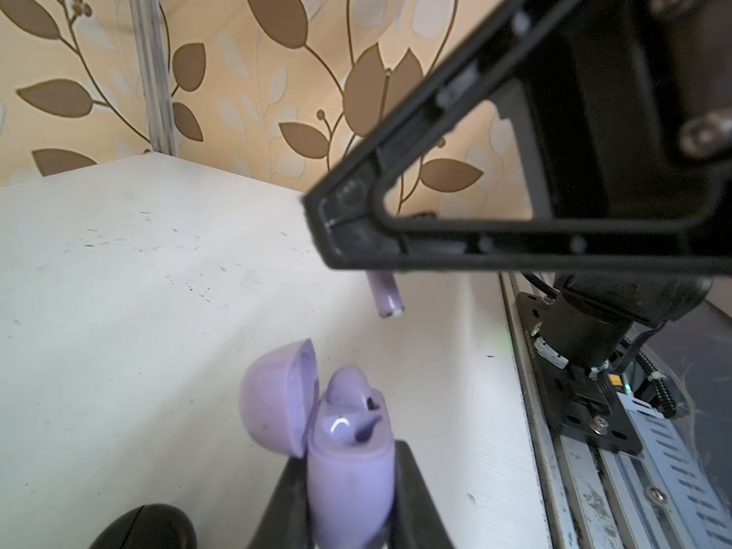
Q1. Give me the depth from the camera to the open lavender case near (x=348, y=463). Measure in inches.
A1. 2.6

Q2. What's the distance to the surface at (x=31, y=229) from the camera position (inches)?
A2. 14.3

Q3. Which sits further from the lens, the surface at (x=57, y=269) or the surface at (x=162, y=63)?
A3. surface at (x=162, y=63)

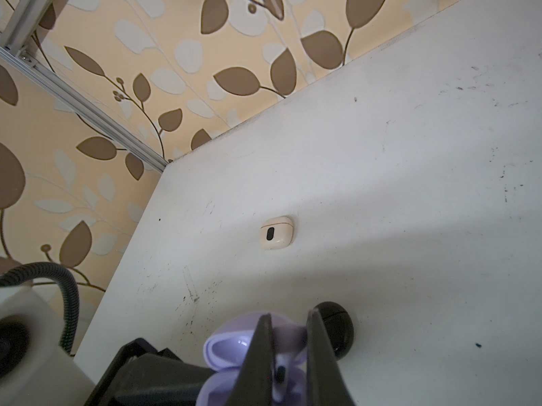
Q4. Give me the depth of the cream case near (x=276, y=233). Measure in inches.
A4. 12.8

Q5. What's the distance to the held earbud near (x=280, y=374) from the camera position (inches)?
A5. 3.3

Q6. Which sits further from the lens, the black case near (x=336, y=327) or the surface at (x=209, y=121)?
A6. surface at (x=209, y=121)

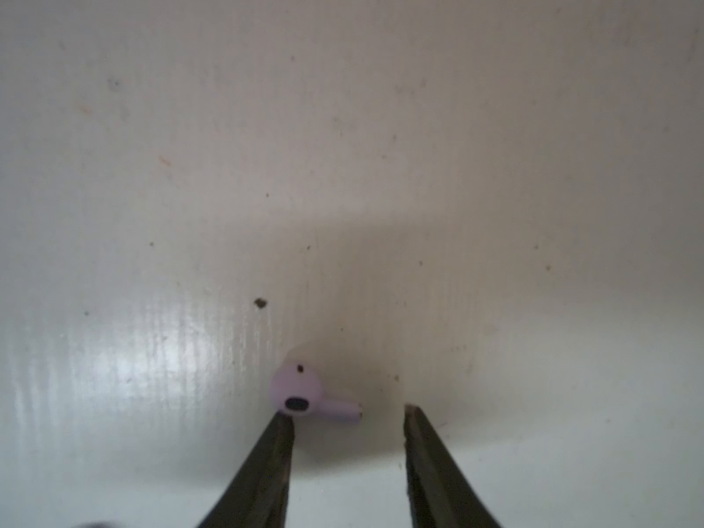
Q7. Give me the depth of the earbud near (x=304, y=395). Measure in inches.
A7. 3.8

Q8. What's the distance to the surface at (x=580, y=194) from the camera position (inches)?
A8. 4.0

